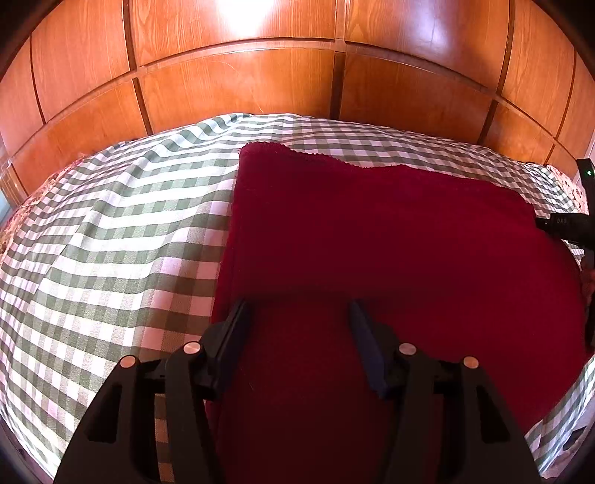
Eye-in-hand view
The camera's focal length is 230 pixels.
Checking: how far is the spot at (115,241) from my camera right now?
about 0.174 metres
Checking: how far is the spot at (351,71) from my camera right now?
about 0.309 metres
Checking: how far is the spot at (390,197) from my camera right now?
about 0.181 metres
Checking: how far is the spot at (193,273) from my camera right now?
about 0.155 metres
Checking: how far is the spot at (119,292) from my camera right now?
about 0.144 metres
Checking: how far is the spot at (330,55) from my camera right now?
about 0.288 metres
